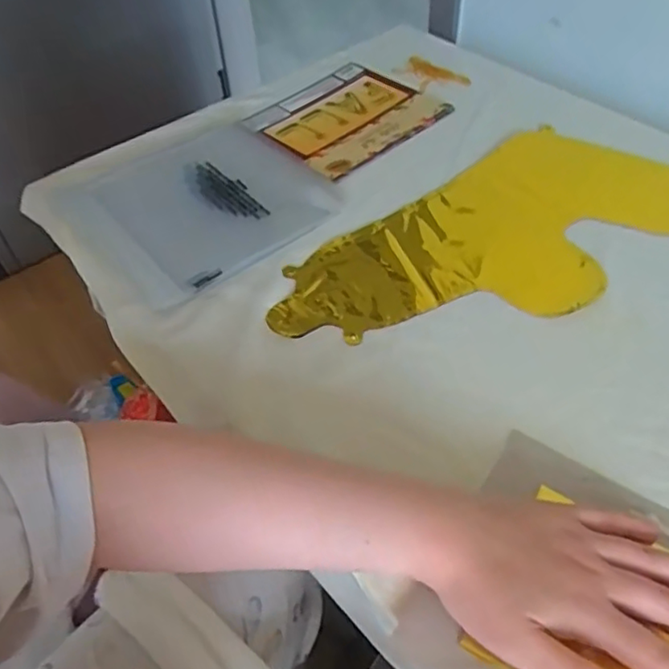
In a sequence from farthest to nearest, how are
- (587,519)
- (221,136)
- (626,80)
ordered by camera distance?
(626,80)
(221,136)
(587,519)

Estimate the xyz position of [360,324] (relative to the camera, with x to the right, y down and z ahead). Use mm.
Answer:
(21, -8, 497)

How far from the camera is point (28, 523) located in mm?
331

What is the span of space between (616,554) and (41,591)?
0.32m

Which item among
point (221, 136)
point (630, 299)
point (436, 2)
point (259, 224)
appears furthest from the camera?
point (436, 2)

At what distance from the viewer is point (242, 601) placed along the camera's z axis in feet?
1.76

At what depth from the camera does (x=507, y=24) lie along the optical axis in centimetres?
113.5

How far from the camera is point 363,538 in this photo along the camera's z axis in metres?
0.33

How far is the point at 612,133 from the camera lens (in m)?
0.69

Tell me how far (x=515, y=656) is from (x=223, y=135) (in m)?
0.57

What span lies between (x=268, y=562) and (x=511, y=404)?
0.21 metres

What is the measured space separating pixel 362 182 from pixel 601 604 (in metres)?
0.44

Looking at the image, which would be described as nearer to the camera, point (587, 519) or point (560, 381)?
point (587, 519)

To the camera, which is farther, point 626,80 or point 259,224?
point 626,80

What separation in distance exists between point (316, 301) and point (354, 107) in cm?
33.0

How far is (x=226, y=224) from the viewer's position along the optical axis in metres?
0.58

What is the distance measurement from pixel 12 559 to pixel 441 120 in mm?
606

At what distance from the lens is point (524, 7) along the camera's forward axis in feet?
3.71

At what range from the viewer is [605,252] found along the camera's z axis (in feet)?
1.78

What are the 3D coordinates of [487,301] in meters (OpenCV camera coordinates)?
(0.127, -0.028, 0.506)

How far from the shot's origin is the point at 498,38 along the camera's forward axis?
3.718ft

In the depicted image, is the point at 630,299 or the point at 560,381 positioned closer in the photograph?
the point at 560,381

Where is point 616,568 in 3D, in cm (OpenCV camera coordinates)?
(15.7, 13.0, 34.1)
